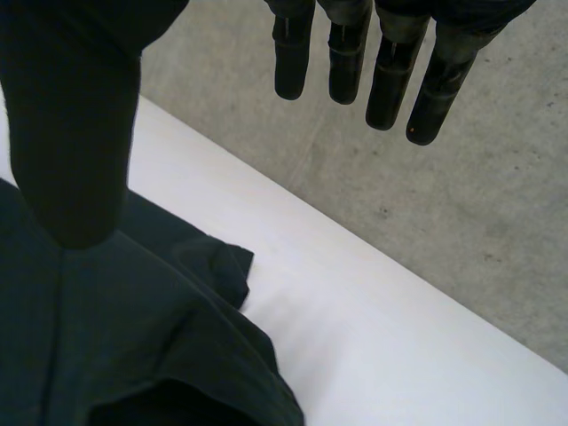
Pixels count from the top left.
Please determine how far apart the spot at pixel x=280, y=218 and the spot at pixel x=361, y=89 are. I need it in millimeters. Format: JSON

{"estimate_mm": 300}

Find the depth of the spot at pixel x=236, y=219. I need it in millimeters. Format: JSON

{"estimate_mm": 576}

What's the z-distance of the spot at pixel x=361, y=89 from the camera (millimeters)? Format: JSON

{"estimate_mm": 681}

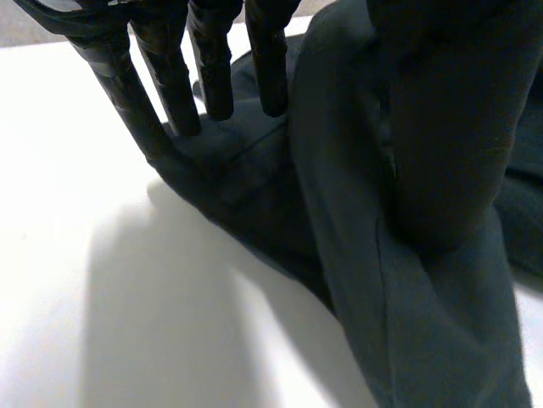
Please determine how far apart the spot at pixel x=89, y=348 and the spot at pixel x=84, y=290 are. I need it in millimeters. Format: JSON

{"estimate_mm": 50}

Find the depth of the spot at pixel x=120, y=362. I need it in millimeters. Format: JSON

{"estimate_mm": 234}

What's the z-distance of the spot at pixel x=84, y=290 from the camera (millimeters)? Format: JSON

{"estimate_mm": 270}

